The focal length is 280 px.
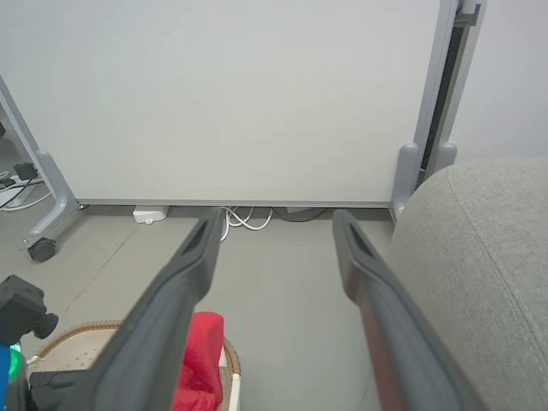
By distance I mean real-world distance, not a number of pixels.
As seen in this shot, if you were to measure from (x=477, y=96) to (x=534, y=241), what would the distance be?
44.5 cm

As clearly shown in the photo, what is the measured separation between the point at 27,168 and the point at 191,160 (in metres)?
0.87

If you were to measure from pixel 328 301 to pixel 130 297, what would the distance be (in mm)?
437

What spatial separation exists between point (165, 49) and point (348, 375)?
69.8 cm

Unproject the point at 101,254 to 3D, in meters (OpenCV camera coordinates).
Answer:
(-0.462, 0.131, 0.746)

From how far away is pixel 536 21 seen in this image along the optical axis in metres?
0.44

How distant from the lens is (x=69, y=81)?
2.031 feet

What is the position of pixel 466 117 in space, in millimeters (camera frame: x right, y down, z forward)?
(398, -182, 556)

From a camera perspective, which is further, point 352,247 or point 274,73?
point 274,73

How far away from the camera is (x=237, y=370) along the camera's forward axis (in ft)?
1.10

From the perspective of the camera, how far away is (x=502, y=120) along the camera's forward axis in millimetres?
546

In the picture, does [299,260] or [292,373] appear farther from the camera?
[299,260]

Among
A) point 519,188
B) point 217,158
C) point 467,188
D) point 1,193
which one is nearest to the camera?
point 519,188

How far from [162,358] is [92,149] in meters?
0.82

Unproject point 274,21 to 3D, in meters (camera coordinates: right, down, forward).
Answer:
(0.001, -0.337, 0.501)

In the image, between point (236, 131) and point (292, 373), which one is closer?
point (292, 373)

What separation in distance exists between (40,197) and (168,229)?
0.61 meters

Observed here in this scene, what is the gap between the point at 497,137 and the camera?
568mm

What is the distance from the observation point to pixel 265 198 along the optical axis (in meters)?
0.75

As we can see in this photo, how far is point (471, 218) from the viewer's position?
0.26 m

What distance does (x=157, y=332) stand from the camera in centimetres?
6.3

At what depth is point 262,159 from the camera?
67.8 cm

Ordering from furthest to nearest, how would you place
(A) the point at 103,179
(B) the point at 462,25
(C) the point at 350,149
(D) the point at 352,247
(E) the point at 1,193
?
(E) the point at 1,193
(A) the point at 103,179
(C) the point at 350,149
(B) the point at 462,25
(D) the point at 352,247
